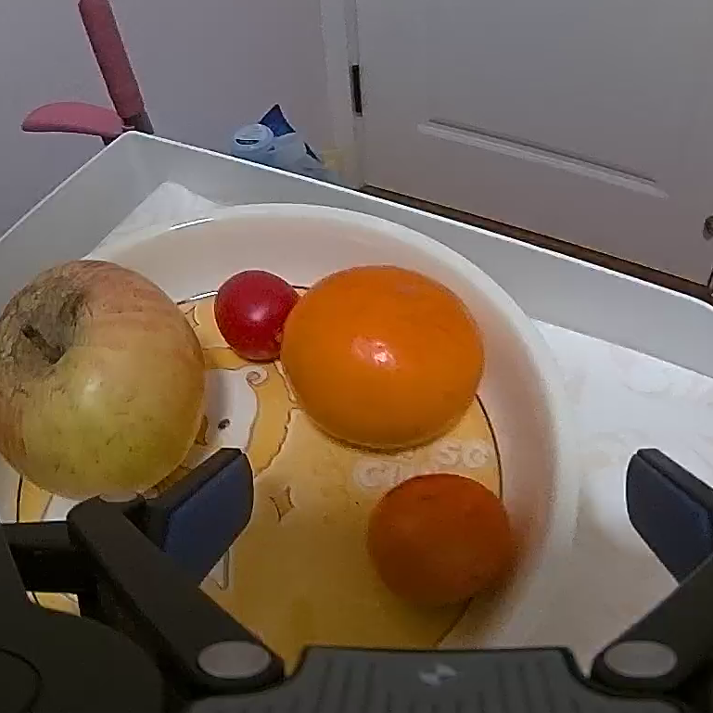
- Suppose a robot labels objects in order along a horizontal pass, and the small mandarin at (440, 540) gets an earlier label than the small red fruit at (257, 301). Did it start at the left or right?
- Right
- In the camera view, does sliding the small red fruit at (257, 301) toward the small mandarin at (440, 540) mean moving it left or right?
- Right
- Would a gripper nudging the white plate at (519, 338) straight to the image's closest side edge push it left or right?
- Right
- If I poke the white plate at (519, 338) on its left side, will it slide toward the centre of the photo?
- No
